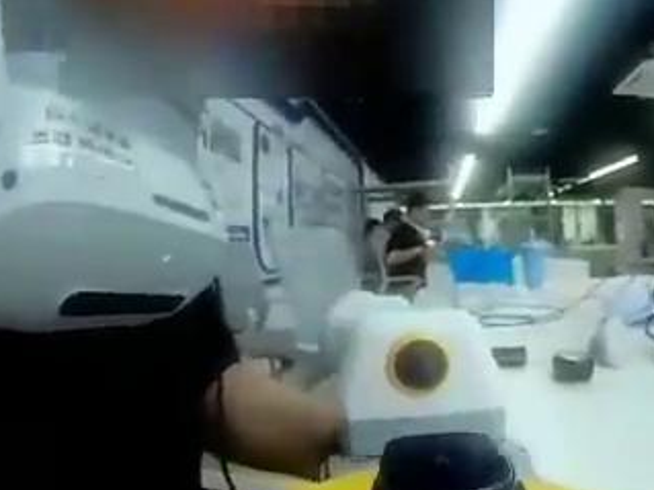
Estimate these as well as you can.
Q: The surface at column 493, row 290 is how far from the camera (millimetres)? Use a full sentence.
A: The surface at column 493, row 290 lies at roughly 1220 millimetres from the camera.
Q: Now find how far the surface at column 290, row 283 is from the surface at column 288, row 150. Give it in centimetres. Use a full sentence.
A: The vector from the surface at column 288, row 150 to the surface at column 290, row 283 has a length of 248.1 centimetres.
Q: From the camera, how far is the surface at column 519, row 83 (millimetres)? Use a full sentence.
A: The distance from the camera to the surface at column 519, row 83 is 3792 millimetres.
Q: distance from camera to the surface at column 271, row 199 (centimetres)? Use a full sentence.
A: In camera coordinates, the surface at column 271, row 199 has a depth of 317.9 centimetres.
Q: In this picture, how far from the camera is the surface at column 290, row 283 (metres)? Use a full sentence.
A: From the viewpoint of this photo, the surface at column 290, row 283 is 1.212 metres away.
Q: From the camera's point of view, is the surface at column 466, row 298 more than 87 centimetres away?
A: Yes
